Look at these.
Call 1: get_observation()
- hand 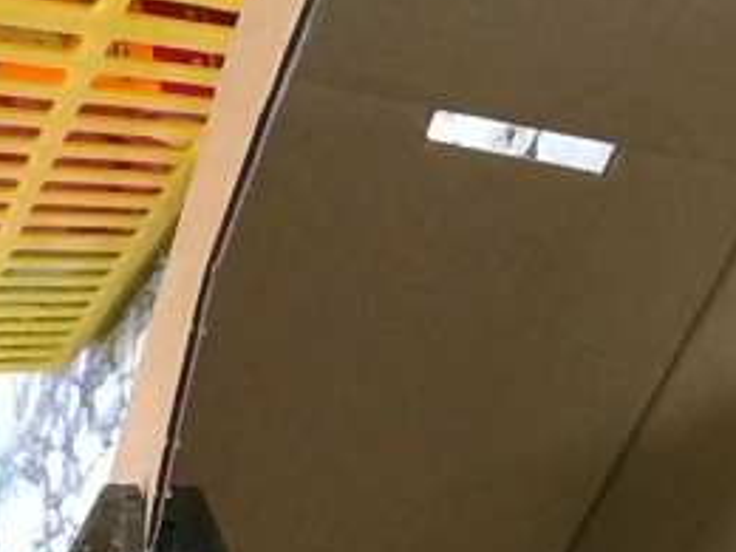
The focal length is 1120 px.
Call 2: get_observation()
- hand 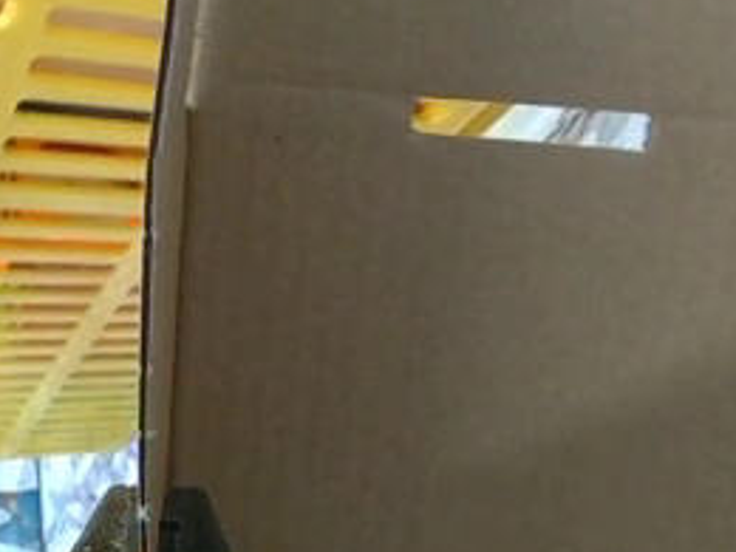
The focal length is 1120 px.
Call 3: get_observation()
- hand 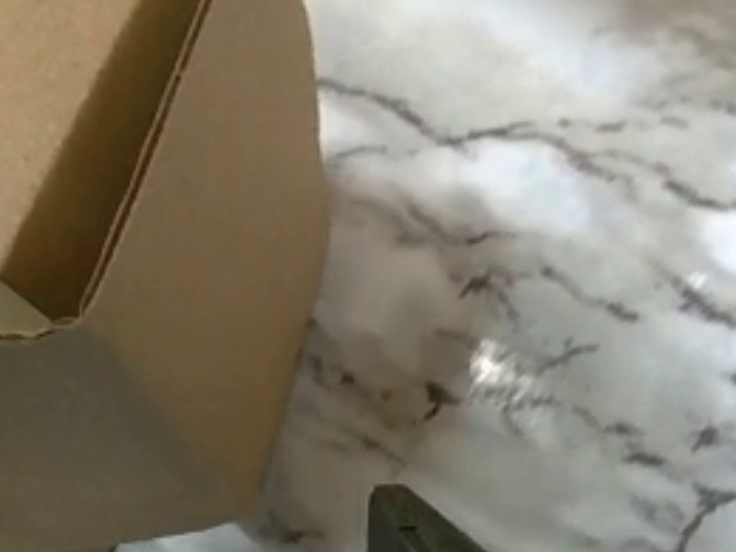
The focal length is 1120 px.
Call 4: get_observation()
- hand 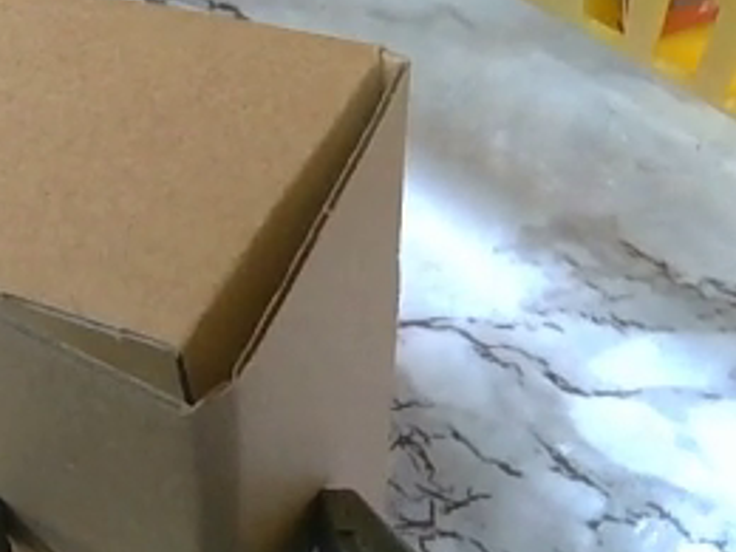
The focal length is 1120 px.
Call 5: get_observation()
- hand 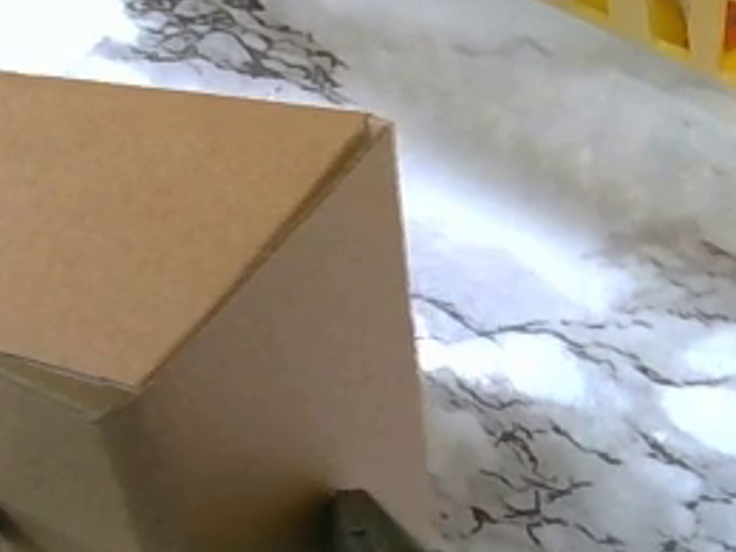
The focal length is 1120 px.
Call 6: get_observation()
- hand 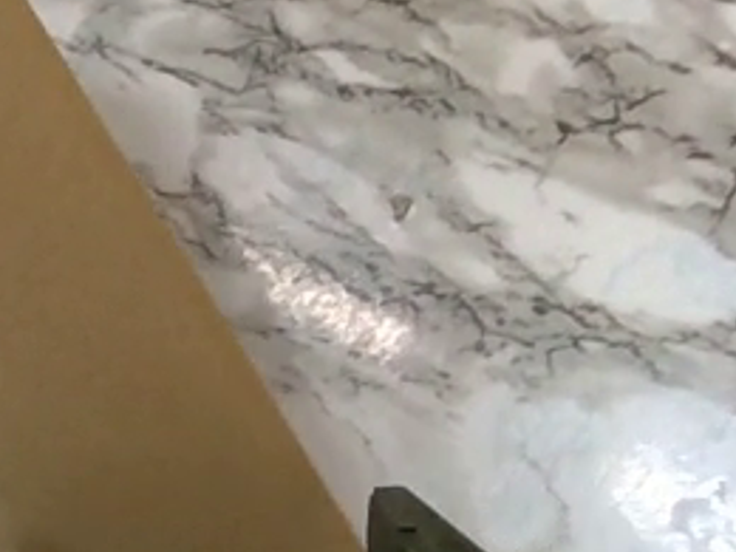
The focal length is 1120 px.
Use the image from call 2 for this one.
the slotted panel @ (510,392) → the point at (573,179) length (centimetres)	2.9
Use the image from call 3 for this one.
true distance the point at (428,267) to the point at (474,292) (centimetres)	0.8
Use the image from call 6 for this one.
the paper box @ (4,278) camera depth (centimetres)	17.7
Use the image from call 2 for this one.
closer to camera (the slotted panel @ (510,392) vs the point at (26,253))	slotted panel @ (510,392)
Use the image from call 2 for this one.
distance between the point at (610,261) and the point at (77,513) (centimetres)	52.0
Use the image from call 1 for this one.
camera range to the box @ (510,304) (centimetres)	17.5
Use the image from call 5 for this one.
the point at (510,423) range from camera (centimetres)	25.0
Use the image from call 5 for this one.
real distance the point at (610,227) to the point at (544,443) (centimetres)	5.0
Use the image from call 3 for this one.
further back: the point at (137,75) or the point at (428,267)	point at (428,267)
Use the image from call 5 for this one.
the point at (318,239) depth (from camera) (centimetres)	11.9
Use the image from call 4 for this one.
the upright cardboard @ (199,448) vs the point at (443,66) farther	point at (443,66)
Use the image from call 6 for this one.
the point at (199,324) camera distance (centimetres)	18.4
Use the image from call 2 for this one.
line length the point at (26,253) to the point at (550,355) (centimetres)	16.9
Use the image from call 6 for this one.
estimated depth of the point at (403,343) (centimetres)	27.4
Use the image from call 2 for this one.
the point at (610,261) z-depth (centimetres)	14.9
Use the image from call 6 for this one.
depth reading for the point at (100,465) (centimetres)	17.2
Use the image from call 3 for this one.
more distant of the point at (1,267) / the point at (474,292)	point at (474,292)
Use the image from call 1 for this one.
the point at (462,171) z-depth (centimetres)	16.1
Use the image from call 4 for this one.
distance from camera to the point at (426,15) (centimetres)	24.8
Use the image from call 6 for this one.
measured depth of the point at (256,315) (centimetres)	27.9
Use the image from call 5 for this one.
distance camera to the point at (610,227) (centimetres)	25.6
